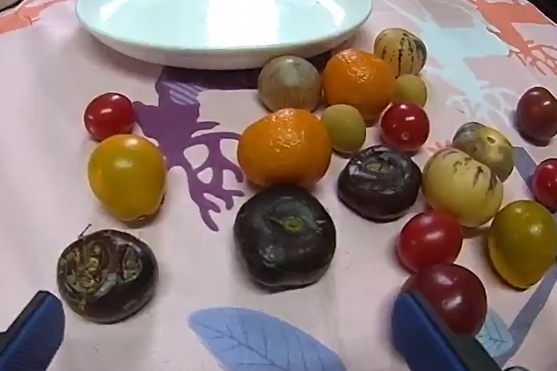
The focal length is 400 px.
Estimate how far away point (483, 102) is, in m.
0.26
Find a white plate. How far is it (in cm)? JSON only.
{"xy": [202, 8], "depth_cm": 34.6}
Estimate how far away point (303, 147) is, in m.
0.18
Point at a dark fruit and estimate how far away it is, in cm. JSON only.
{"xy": [378, 183], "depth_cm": 18.6}
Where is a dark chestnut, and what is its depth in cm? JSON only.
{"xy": [283, 230], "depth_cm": 16.6}
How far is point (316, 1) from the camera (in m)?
0.36
